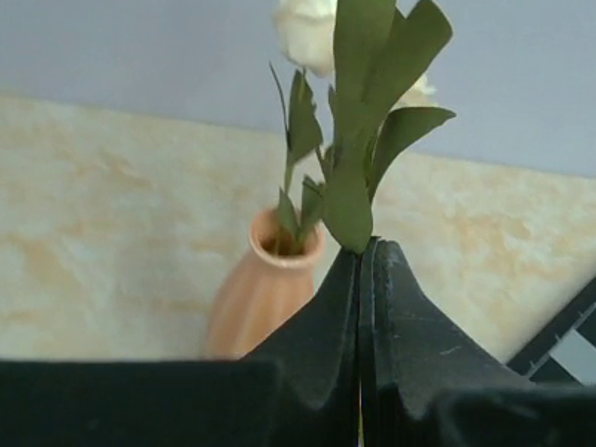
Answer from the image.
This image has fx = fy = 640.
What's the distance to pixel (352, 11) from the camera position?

I'd estimate 0.115 m.

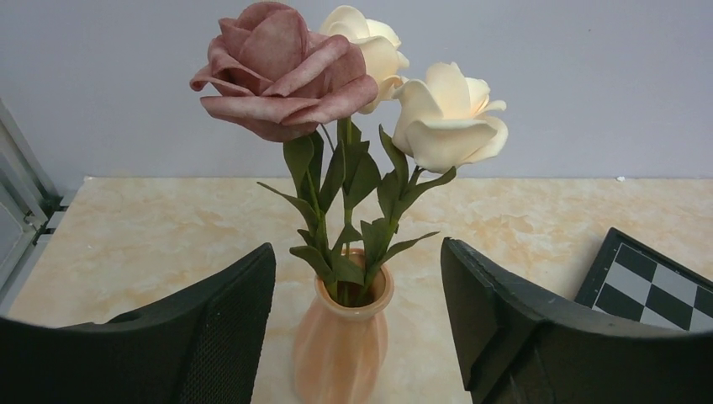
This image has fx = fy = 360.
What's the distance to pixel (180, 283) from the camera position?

I'd estimate 0.300 m.

